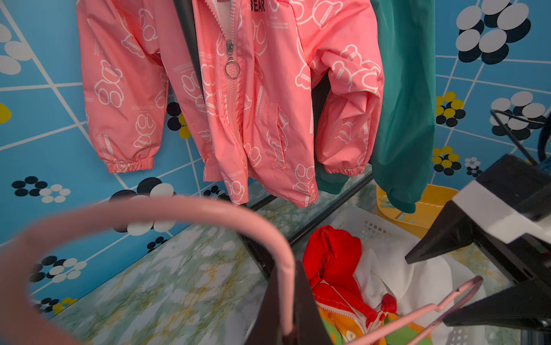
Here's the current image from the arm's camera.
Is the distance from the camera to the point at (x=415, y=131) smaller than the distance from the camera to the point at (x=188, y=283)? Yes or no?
yes
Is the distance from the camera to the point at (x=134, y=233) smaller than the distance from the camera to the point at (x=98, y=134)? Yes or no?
no
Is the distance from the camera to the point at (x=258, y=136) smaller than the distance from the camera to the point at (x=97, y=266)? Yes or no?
yes
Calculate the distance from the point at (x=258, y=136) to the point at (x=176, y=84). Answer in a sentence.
Taking depth into account, the point at (x=258, y=136) and the point at (x=176, y=84) are 0.161 metres apart.
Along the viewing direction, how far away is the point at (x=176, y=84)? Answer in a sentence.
In this image, the depth of the point at (x=176, y=84) is roughly 0.321 metres.
